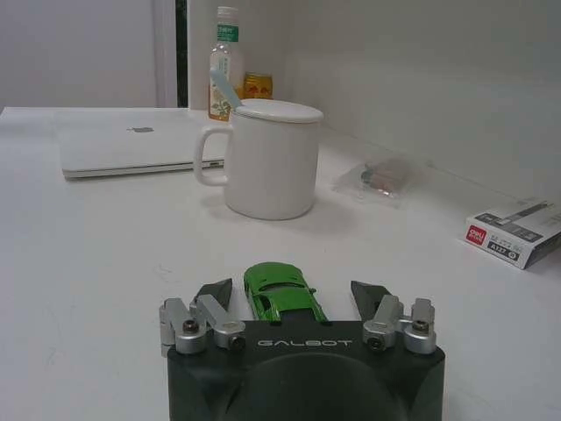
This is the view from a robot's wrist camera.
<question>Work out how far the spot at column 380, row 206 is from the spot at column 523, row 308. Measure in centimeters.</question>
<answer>16.7</answer>
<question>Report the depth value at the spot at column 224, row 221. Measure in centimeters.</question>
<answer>31.4</answer>
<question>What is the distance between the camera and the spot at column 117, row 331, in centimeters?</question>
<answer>19.1</answer>
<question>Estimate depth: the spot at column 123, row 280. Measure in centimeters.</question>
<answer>23.1</answer>
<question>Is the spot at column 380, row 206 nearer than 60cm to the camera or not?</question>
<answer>yes</answer>
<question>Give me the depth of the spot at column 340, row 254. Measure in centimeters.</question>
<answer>28.2</answer>
